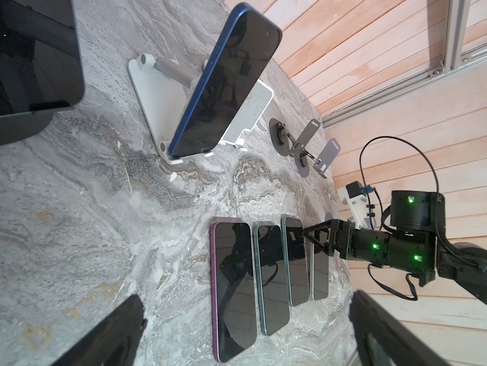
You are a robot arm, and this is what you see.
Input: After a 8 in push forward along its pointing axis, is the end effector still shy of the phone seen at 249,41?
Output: nope
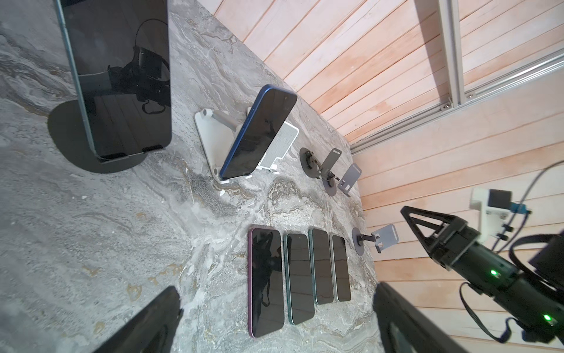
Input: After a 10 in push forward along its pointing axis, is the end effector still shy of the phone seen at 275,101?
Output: nope
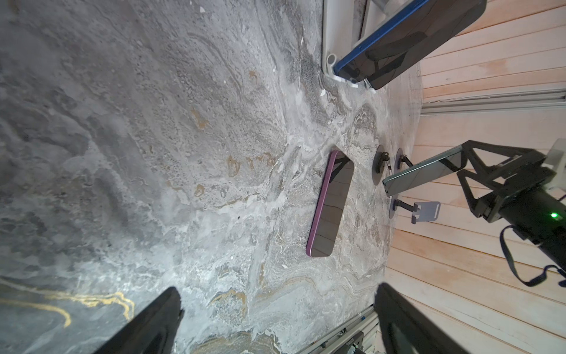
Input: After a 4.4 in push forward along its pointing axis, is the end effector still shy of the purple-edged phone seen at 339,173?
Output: yep
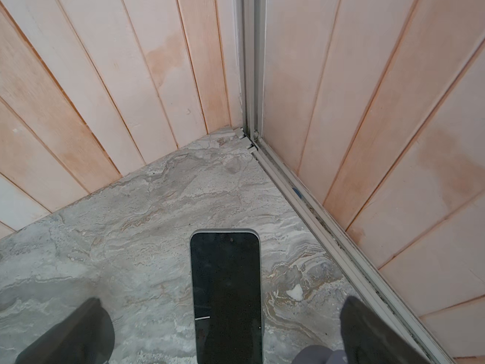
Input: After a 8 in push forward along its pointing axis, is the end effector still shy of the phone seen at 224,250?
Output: nope
